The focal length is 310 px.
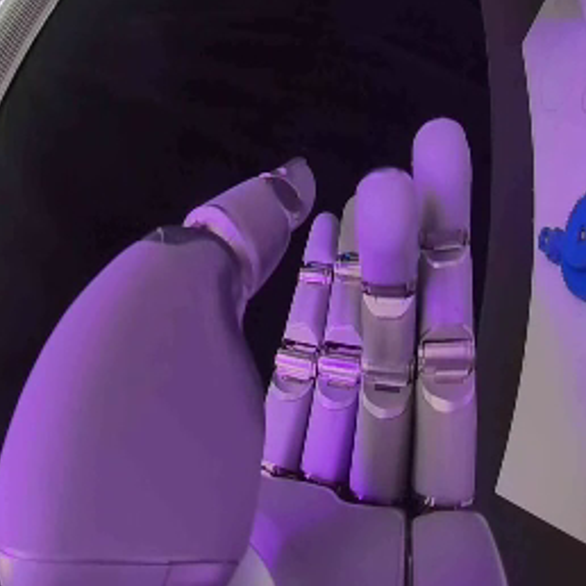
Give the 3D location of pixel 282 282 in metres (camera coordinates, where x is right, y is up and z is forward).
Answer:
(-0.019, 0.015, 0.584)

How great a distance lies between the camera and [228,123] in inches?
26.04

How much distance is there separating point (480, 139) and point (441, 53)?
214 mm

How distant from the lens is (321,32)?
2.278 feet

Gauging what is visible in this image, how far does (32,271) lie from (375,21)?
3.439ft

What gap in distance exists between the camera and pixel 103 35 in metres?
0.75

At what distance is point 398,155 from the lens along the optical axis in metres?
0.62

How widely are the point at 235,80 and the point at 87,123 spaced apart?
0.43 m

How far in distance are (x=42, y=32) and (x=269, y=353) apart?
1.32 metres

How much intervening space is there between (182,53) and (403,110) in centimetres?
57.3

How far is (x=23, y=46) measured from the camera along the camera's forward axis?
77.0cm

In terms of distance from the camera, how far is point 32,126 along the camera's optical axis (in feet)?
2.33

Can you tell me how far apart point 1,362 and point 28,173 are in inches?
17.96

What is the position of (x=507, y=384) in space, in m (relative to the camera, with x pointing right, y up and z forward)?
(0.199, -0.065, 0.248)

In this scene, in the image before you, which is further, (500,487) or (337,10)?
(337,10)

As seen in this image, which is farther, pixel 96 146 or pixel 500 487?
pixel 96 146

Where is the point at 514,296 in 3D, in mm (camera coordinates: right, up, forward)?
(219, -2, 268)

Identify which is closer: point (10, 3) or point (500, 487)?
point (500, 487)

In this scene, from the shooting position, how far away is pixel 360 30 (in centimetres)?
69.0

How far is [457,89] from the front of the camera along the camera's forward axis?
64.5cm

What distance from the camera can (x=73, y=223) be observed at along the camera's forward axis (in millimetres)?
643
